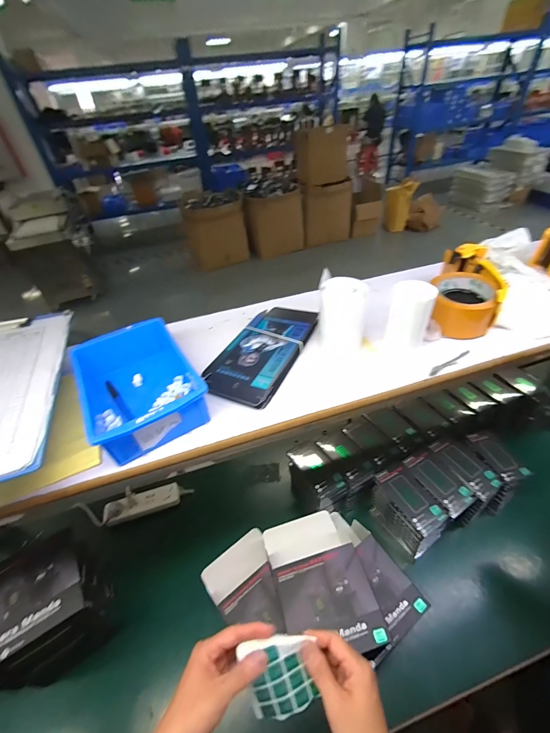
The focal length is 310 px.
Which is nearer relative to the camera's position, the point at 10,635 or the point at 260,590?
the point at 10,635

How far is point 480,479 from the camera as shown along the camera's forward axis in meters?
0.681

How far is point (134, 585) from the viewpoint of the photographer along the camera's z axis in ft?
2.409

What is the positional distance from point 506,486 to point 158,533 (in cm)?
83.0

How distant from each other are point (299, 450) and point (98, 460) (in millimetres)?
516

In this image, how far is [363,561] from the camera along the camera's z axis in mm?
636

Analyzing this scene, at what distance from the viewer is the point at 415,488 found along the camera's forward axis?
0.679 meters

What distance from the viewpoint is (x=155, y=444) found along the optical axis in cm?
38.2

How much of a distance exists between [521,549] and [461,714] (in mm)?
571

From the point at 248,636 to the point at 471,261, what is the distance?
63.3cm

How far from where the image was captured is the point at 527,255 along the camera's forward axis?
650 mm

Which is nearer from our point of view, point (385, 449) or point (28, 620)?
point (28, 620)

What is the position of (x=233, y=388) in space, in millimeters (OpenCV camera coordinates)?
(-58, 30, 436)

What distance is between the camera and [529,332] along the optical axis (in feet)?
1.641

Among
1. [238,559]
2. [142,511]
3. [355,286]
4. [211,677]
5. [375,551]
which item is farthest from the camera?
[142,511]

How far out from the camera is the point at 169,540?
794 millimetres

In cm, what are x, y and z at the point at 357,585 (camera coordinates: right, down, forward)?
(14.7, 39.0, 55.8)

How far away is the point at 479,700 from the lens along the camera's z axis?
97.1cm

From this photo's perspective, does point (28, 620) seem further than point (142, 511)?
No

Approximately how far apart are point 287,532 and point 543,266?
0.754m

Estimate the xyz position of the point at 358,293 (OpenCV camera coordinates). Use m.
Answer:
(0.119, -0.104, 0.447)

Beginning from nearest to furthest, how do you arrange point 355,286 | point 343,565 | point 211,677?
point 211,677
point 355,286
point 343,565

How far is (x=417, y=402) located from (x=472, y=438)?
0.490 feet
